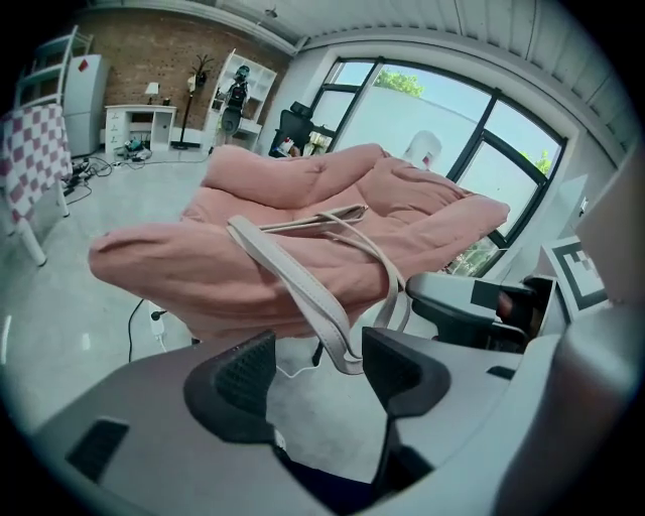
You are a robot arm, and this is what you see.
Could you figure out which of the surface at [301, 204] and the surface at [201, 151] is farther away?
=> The surface at [201, 151].
Checking: how far is the surface at [335, 159] from my camera right now (inches)?
=> 26.2 in.
Camera distance of the surface at [233, 151] (inches)?
=> 19.8 in.
Depth comparison between the surface at [365, 126] and the surface at [277, 201]: which is farther?
=> The surface at [365, 126].
What's the depth to the surface at [356, 165] (inches)?
=> 25.8 in.
So how far is the surface at [365, 126] from the surface at [356, 165] (inches)?
=> 93.7 in.
